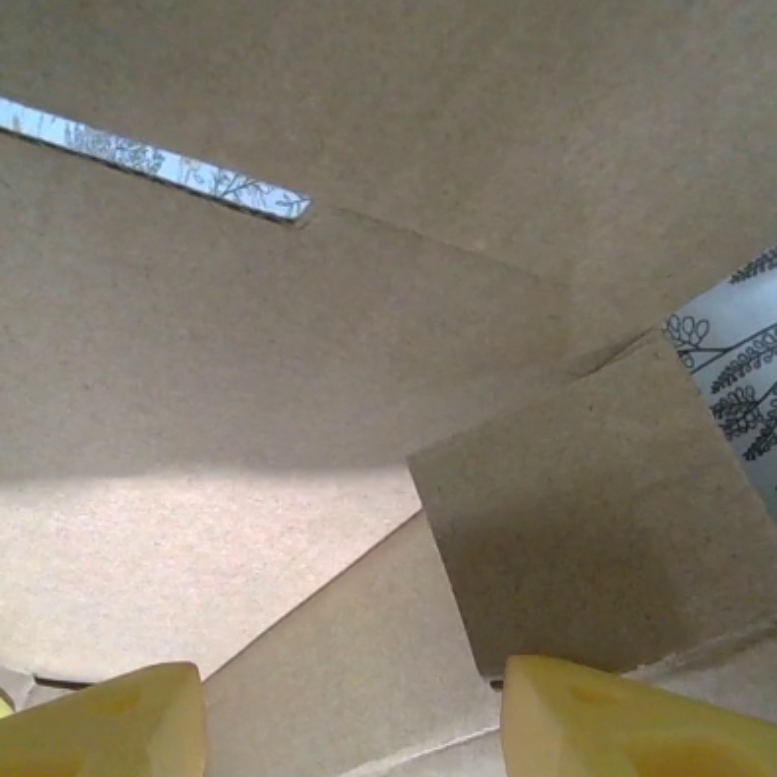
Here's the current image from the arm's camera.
The cardboard near [606, 537] measures 0.04 m across.
Looking through the camera, the cardboard near [606, 537] is about 0.09 m away.
